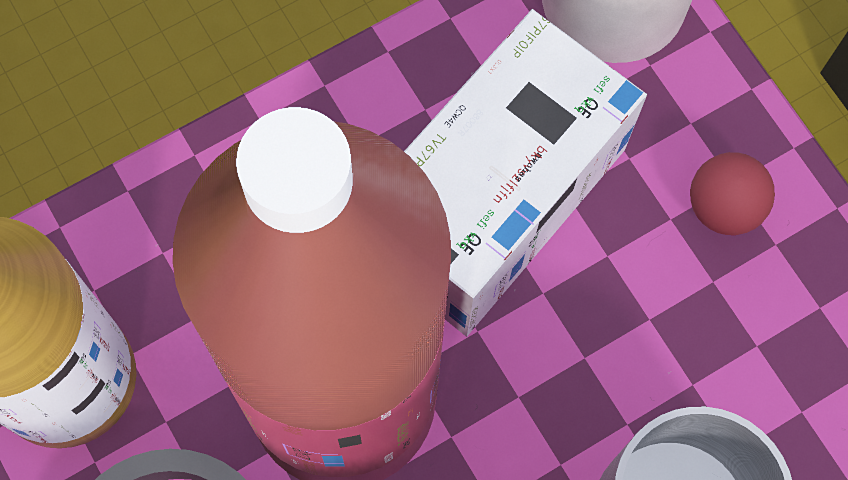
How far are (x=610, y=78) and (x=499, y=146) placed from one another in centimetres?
6.1

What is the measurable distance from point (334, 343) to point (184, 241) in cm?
5.8

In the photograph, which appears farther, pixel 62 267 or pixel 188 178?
pixel 188 178

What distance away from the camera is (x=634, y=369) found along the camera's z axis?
2.220 ft

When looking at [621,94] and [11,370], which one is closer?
[11,370]

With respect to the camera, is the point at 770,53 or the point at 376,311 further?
the point at 770,53

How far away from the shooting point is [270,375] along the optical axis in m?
0.435

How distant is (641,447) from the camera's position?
657 mm

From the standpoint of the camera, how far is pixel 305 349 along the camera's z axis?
424mm

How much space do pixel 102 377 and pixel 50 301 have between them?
86 mm

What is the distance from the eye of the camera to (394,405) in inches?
20.02

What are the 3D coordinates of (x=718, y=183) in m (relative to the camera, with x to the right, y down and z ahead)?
(0.138, -0.026, 0.666)

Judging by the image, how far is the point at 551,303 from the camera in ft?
2.251

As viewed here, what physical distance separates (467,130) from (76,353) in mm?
197

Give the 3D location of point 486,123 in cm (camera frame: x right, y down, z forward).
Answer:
(2.8, -5.2, 63.7)

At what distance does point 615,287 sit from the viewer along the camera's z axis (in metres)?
0.689

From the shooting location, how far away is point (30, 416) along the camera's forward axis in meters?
0.588

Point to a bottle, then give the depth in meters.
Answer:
(320, 291), 0.408 meters
